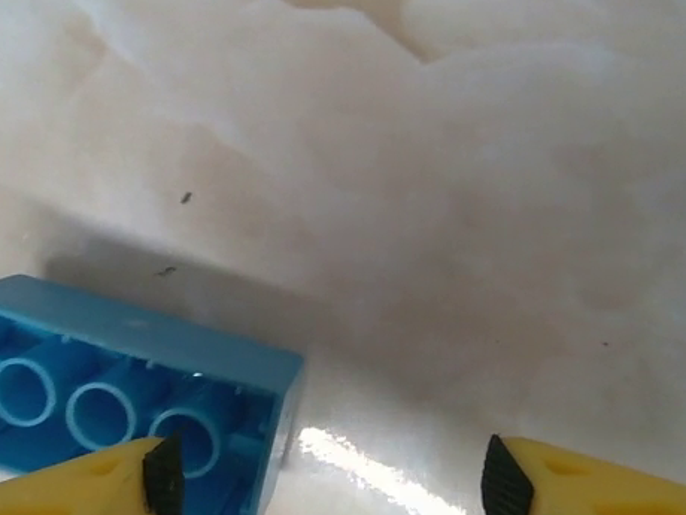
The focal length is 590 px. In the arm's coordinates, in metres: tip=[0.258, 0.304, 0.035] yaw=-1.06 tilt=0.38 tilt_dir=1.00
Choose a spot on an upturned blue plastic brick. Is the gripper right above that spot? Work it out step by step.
Upturned blue plastic brick: at (105, 405)
Spot straight below the gripper: (355, 402)
Error right in the image ≈ -0.045 m
Error up in the image ≈ 0.003 m
Image right, in the arm's axes = (cos(yaw), sin(yaw)) = (cos(-1.06), sin(-1.06)) = (0.489, -0.872)
Image up, in the arm's axes = (-sin(yaw), cos(yaw)) = (0.872, 0.489)
Move = error right * image right + error up * image up = -0.045 * (0.489, -0.872) + 0.003 * (0.872, 0.489) = (-0.019, 0.041) m
New position = tip + move = (0.258, 0.304) + (-0.019, 0.041) = (0.239, 0.345) m
Distance to move = sqrt((-0.019)^2 + 0.041^2) = 0.045 m
Lined up (within 0.02 m)? 0.045 >= 0.02, so no
